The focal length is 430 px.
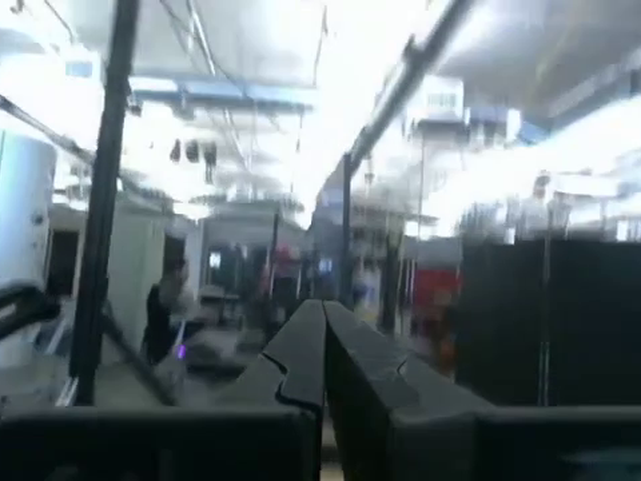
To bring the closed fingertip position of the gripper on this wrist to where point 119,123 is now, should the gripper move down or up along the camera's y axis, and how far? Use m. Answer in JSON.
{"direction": "up", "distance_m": 0.234}

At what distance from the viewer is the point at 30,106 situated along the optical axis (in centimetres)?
390.5

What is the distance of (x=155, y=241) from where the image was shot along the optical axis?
4.406 meters

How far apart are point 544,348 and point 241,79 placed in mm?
3380

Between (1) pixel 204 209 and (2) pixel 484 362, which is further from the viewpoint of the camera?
(1) pixel 204 209

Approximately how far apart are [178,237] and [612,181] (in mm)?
4317

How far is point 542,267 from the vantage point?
361.9 cm

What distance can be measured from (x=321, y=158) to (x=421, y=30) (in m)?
1.666

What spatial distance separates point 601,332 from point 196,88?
387.1 cm

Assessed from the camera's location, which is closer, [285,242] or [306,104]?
[306,104]

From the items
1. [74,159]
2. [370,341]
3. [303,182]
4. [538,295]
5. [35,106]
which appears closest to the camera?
[370,341]

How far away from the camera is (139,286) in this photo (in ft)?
13.908

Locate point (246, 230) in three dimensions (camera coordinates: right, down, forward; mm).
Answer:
(-808, -108, 4669)

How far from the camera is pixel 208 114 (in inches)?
167.03

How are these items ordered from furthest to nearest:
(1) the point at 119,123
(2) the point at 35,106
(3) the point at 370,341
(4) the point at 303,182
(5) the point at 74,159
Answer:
(4) the point at 303,182, (5) the point at 74,159, (2) the point at 35,106, (1) the point at 119,123, (3) the point at 370,341

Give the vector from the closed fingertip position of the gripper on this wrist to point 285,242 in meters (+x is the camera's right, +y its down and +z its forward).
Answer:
(-0.390, 0.003, 4.585)

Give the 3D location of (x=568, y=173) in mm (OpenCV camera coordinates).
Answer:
(2355, -644, 4365)

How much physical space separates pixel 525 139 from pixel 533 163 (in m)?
0.266

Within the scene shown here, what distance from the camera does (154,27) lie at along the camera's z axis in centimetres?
343.7

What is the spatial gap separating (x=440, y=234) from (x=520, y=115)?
132.1 cm

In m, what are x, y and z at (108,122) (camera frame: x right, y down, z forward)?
(-0.384, -0.215, 0.756)

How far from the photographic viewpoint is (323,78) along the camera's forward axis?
13.072ft

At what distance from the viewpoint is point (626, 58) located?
369.7cm

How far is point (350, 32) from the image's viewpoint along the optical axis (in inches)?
140.68

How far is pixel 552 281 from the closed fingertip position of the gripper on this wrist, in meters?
3.860

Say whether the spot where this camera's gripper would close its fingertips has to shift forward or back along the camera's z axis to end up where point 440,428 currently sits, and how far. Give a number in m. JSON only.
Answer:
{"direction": "back", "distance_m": 0.062}

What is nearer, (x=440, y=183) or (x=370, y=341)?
(x=370, y=341)
